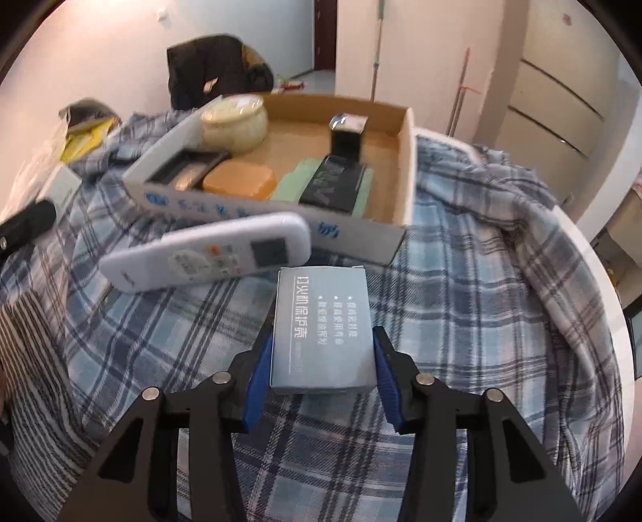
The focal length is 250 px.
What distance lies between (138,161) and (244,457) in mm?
252

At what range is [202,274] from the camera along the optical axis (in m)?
0.141

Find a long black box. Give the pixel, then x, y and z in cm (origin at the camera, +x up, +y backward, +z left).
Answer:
[333,181], at (6.0, -16.2, -1.0)

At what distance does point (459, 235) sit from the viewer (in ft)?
0.572

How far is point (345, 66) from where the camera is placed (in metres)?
1.147

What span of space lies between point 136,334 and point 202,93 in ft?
4.951

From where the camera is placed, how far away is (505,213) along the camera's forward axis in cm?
15.8

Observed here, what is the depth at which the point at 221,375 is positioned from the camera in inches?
3.01

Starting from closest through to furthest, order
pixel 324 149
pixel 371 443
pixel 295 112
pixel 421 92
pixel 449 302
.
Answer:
pixel 371 443 → pixel 449 302 → pixel 324 149 → pixel 295 112 → pixel 421 92

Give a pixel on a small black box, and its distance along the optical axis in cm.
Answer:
(347, 137), 18.8 cm

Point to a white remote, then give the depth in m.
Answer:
[209, 251], 0.127 m

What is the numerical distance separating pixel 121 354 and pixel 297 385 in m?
0.126

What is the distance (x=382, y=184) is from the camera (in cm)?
20.1

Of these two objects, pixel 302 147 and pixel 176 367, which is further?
pixel 302 147

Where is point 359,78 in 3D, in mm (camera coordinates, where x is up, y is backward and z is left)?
(1167, -1175, -246)

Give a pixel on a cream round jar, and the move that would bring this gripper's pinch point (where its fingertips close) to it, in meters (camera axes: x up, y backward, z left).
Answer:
(237, 125), offset (0.176, -0.073, 0.082)

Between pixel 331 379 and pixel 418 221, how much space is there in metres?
0.141

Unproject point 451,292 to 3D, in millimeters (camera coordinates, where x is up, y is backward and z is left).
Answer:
(-16, -145, -87)

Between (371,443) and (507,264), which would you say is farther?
(507,264)

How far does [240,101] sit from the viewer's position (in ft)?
0.689

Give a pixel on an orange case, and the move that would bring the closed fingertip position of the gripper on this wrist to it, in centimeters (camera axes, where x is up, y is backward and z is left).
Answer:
[241, 181], offset (10.4, -4.7, 6.2)

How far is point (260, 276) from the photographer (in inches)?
6.09
